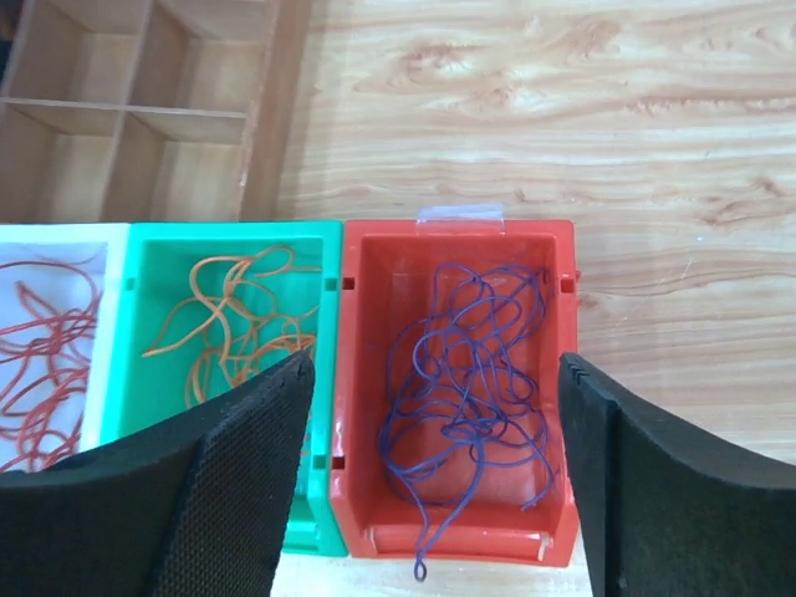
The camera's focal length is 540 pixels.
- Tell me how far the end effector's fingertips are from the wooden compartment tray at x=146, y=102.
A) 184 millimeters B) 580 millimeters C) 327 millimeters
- C
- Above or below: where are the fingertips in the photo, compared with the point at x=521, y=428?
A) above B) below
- A
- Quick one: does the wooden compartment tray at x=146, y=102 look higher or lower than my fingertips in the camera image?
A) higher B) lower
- A
